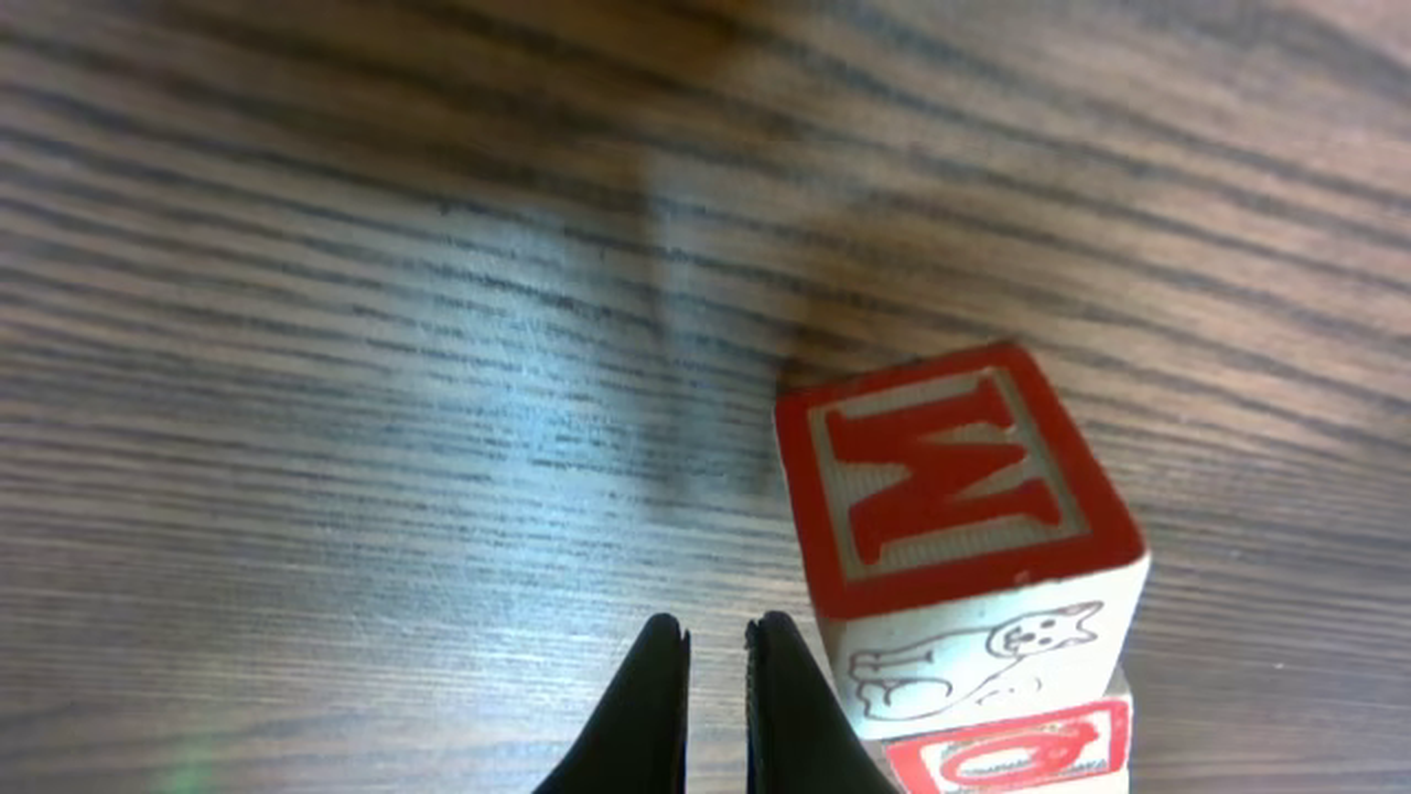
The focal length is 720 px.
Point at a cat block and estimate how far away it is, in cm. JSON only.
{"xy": [977, 561], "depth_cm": 6.5}
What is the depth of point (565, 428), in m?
0.088
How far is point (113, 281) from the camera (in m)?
0.069
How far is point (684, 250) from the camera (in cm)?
7.1
